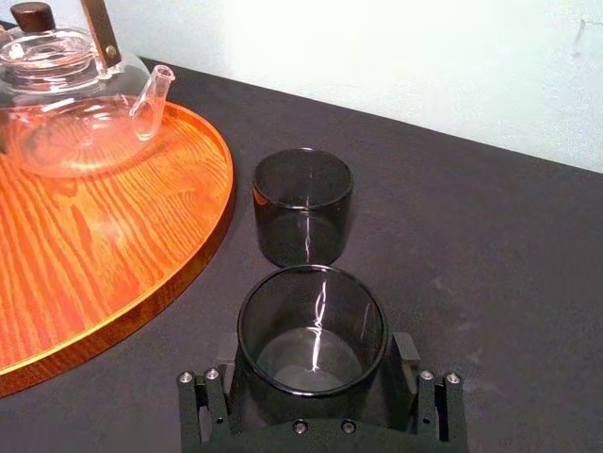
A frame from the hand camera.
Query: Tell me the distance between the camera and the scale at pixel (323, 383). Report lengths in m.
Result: I don't see any scale in this image.
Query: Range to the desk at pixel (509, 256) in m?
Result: 0.266 m
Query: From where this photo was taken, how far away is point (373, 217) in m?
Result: 0.295 m
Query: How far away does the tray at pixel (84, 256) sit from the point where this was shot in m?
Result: 0.259 m
